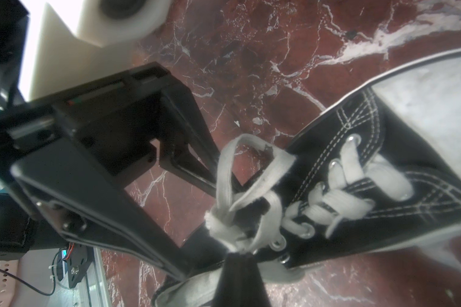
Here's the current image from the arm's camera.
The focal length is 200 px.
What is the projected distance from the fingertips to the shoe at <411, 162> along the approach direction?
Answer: About 2.2 centimetres.
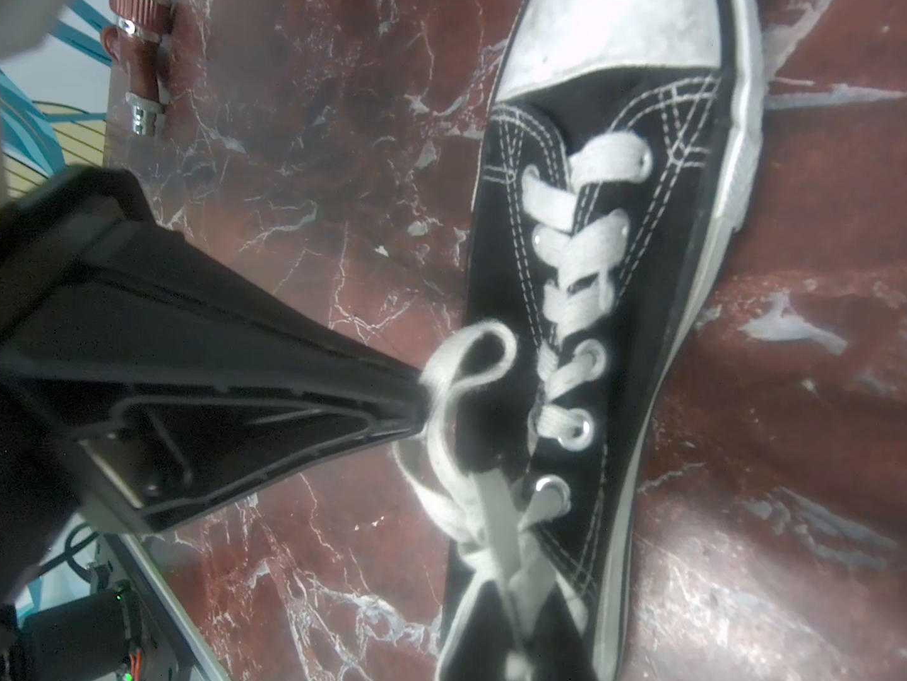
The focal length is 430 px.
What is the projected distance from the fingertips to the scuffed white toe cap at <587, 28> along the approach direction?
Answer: About 7.7 centimetres.
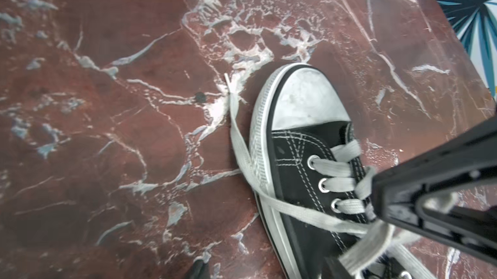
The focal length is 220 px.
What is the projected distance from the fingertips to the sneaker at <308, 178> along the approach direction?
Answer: About 6.3 centimetres.
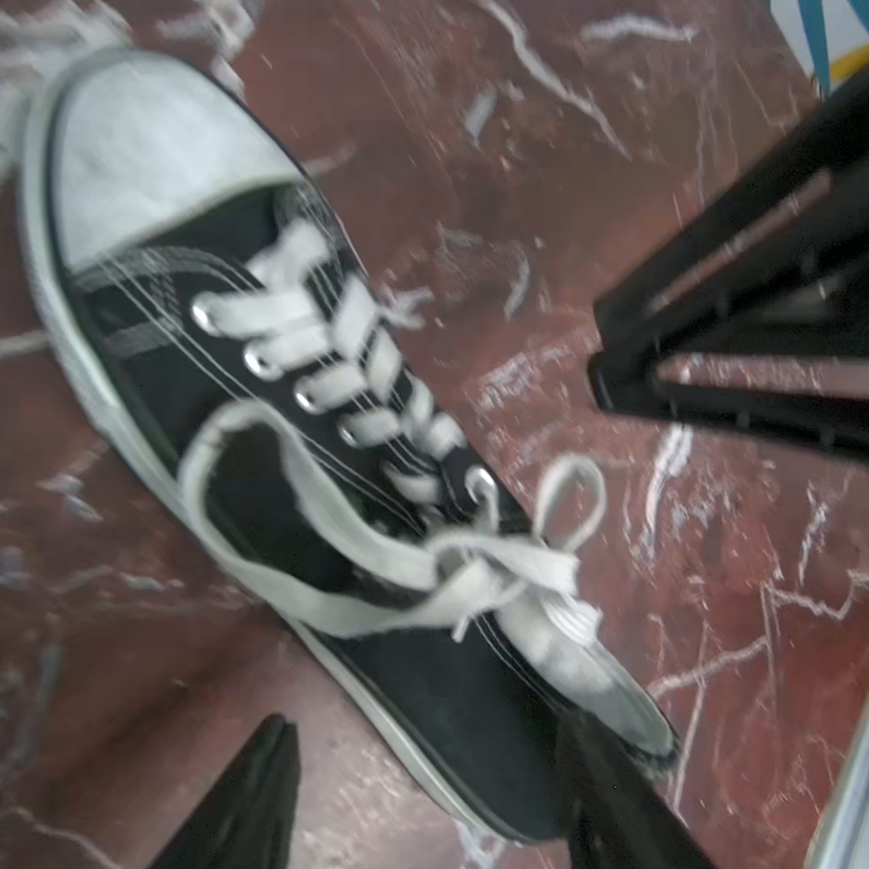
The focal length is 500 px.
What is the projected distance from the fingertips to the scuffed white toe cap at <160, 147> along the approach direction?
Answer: About 9.2 centimetres.
